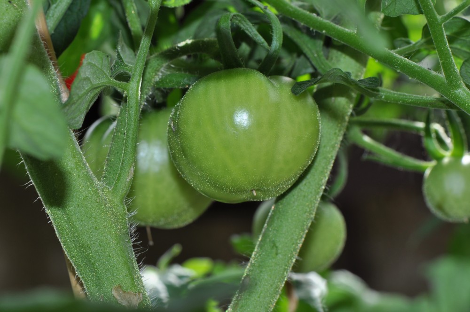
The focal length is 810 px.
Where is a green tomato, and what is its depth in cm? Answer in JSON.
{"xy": [242, 136], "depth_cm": 26.6}
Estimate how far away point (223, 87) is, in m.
0.270
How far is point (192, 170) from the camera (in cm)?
27.9
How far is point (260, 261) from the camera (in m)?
0.300
